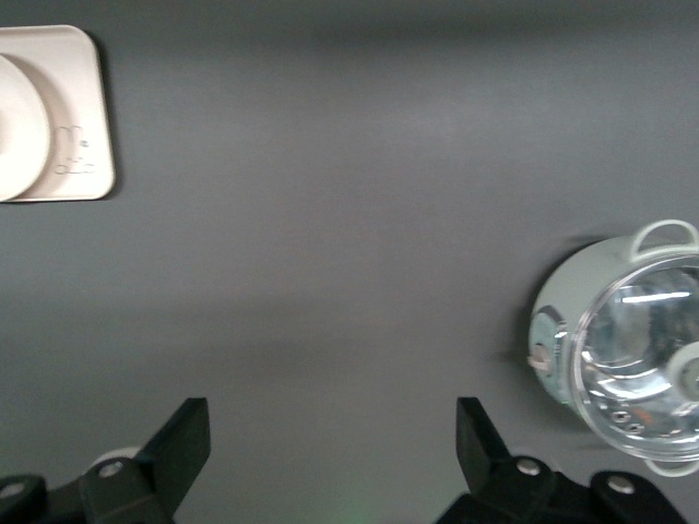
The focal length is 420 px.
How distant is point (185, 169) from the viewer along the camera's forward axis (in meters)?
0.58

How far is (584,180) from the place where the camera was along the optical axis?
558 mm

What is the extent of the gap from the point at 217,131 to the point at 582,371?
1.836 ft

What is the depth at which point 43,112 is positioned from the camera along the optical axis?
56.3 cm

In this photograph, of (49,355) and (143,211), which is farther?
(49,355)

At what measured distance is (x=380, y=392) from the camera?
0.63m

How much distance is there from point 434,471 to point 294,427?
0.23 m

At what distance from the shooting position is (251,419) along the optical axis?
0.65 m

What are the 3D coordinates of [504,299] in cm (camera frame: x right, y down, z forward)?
(21.4, 5.1, 59.5)

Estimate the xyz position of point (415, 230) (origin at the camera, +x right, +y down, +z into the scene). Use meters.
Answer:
(0.087, -0.045, 0.581)

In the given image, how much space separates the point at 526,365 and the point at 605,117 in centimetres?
35.2

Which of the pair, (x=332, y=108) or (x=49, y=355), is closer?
(x=332, y=108)

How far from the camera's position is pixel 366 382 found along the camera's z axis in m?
0.63

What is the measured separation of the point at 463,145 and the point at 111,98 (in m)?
0.47

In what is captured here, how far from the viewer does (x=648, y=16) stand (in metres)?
0.52

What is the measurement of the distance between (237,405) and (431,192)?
42.8 cm

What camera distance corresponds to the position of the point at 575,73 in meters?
0.53

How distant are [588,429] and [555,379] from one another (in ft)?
0.65

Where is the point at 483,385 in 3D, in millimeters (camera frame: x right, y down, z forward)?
(193, 180, 622)

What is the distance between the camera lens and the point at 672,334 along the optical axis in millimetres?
543
